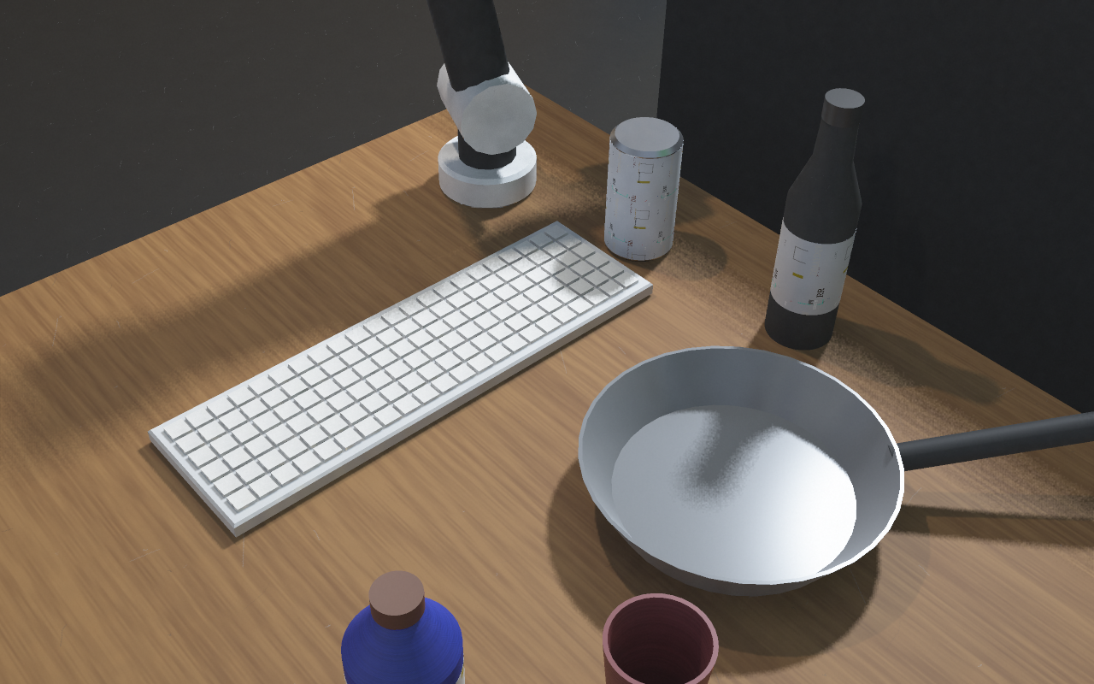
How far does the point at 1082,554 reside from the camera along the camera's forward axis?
34.86 inches

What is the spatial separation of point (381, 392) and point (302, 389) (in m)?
0.064

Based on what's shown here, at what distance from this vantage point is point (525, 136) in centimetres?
116.5

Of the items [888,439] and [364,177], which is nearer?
[888,439]

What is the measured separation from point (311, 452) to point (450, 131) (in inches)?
19.72

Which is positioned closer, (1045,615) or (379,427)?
(1045,615)

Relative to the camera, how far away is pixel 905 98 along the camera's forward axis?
51.67 inches

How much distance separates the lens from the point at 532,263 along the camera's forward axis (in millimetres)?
1108

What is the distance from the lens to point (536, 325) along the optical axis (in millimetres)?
1046

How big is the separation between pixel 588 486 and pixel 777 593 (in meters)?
0.153

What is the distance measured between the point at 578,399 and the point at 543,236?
206 mm

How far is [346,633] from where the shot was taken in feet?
2.262

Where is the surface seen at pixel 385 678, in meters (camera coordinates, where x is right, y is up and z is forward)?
(-0.089, -0.185, 0.662)

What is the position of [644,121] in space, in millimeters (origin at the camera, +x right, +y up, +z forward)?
(89, 200, 1097)

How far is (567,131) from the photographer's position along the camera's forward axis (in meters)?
1.313

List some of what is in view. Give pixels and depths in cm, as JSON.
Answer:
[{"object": "pan", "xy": [761, 466], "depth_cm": 94.1}, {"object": "can", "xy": [642, 188], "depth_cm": 108.1}]

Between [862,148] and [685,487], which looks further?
[862,148]

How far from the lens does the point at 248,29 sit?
9.079 ft
